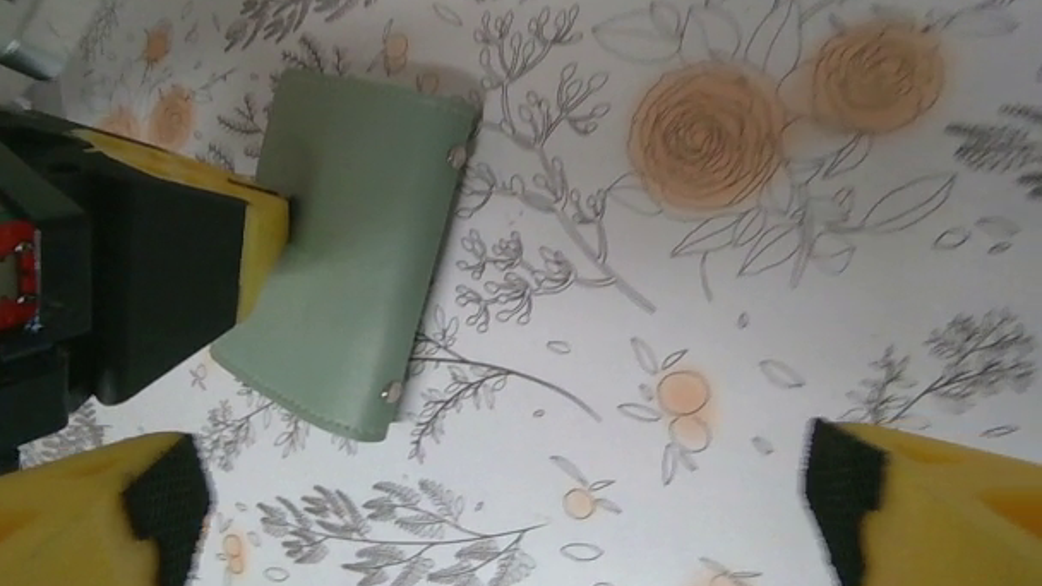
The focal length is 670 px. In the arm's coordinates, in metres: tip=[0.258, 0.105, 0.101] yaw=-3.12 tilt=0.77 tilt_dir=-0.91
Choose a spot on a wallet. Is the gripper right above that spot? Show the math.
Wallet: at (365, 156)
Where the gripper would land: (681, 388)
Error right in the picture ≈ -0.088 m
Error up in the picture ≈ 0.068 m
Picture right, in the arm's axes = (cos(yaw), sin(yaw)) = (cos(-3.12), sin(-3.12)) = (-1.000, -0.022)
Picture up, in the arm's axes = (-sin(yaw), cos(yaw)) = (0.022, -1.000)
Move = error right × picture right + error up × picture up = -0.088 × (-1.000, -0.022) + 0.068 × (0.022, -1.000) = (0.089, -0.066) m
New position = tip + move = (0.258, 0.105) + (0.089, -0.066) = (0.347, 0.039) m
Length of the move = √(0.089² + (-0.066)²) = 0.111 m
Lined up (within 0.02 m)? 0.111 ≥ 0.02, so no
